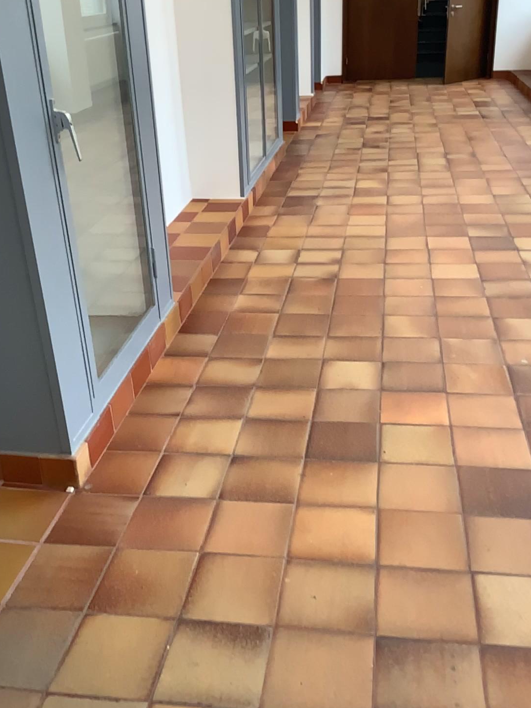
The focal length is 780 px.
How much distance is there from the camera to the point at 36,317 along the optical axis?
90.4 inches

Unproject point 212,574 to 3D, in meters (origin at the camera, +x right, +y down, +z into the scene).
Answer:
(-0.15, 0.60, 2.12)

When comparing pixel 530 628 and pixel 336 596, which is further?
pixel 336 596

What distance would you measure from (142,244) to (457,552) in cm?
197

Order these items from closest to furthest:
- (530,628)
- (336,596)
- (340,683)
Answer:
(340,683) → (530,628) → (336,596)

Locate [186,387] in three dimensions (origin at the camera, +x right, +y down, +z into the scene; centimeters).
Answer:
(-32, 13, 311)

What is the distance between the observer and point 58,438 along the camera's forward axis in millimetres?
2461

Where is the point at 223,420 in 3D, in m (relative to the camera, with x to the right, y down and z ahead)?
(-0.16, 0.25, 2.88)

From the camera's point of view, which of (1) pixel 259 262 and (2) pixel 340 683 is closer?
(2) pixel 340 683

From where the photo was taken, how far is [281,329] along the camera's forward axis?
360 centimetres

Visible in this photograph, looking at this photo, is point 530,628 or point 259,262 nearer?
point 530,628

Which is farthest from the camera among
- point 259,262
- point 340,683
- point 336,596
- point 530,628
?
point 259,262

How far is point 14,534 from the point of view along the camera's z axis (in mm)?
2294

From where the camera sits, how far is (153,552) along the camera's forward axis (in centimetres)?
221

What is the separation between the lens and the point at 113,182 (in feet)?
10.5

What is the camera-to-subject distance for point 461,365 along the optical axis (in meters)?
3.21

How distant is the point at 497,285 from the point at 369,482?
6.30ft

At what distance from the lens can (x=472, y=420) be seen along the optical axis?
2810mm

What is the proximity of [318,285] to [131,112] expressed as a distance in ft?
4.51

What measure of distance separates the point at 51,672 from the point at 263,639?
51 centimetres

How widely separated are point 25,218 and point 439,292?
92.7 inches

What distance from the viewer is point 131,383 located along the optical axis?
10.2 feet

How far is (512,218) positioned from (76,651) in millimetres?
4032
